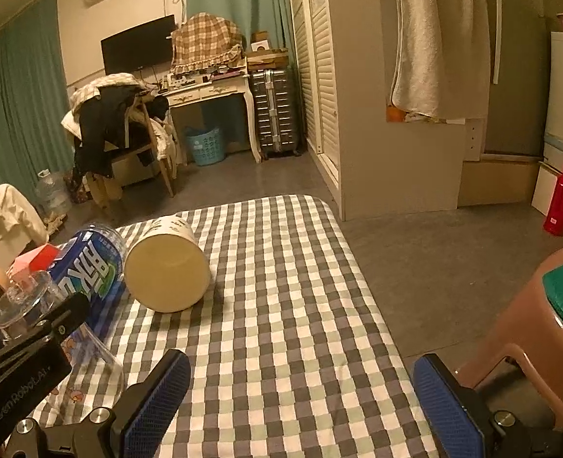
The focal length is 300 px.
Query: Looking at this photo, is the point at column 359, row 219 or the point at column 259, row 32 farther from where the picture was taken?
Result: point at column 259, row 32
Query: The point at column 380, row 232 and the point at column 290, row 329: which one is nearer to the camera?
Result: point at column 290, row 329
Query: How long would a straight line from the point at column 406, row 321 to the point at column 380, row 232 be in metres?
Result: 0.51
